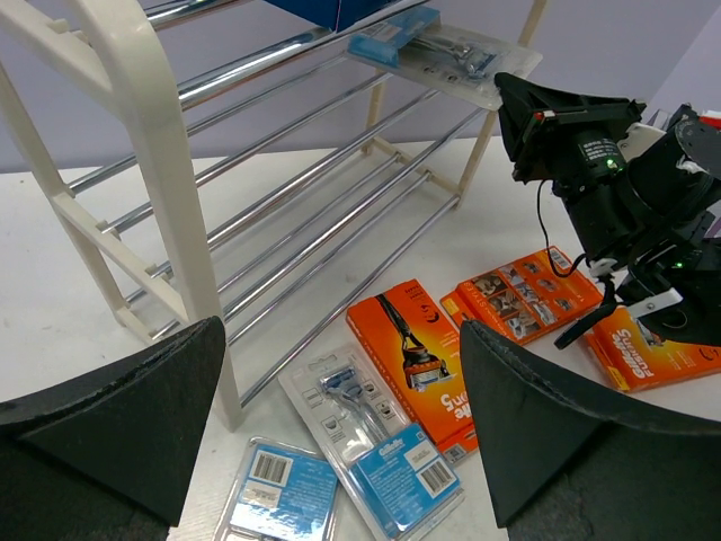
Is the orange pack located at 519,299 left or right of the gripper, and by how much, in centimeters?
20 right
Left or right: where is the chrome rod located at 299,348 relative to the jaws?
left
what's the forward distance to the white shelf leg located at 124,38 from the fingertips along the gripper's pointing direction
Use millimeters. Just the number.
66
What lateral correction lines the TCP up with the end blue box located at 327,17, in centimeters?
1 left
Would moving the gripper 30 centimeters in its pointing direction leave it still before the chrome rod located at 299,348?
No
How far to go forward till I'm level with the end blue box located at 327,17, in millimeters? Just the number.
138
